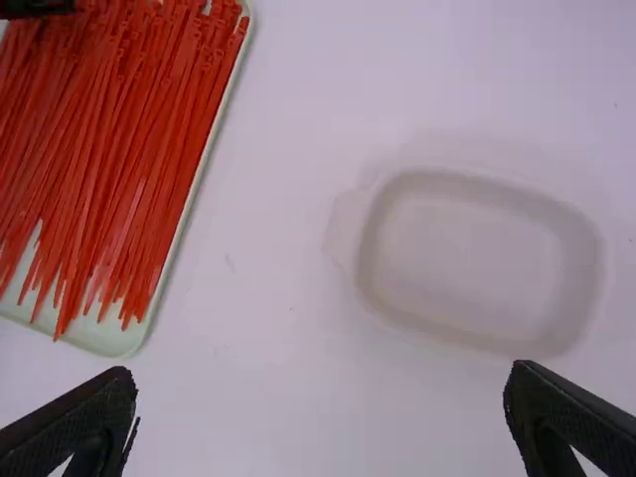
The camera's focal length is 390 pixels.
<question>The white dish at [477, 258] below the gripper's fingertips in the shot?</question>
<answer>No.</answer>
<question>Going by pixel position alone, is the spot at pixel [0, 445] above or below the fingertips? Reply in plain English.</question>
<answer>In the picture, the spot at pixel [0, 445] is below the fingertips.</answer>
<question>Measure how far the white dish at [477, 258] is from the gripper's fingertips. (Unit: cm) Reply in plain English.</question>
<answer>The straight-line distance between the gripper tips and the white dish at [477, 258] is 27.9cm.</answer>
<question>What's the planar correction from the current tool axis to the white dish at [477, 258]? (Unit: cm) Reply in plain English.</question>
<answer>The sideways and vertical offset from the gripper's axis to the white dish at [477, 258] is 13.5cm to the right and 8.7cm down.</answer>
